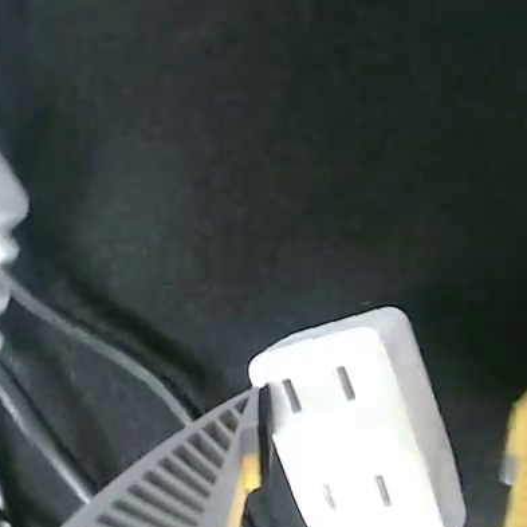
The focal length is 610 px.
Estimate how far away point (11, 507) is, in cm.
16.5
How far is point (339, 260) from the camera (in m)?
0.130
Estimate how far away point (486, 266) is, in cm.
12.3
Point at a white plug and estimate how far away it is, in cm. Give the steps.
Location: (364, 449)
Edges: (289, 484), (445, 432)
Size in the image = √((445 − 289)² + (484 − 432)²) = 164 px
Actual size ≈ 3.3 cm
Distance = focal length × actual size ÷ size in the image = 610 × 3.3 ÷ 164 = 12.3 cm
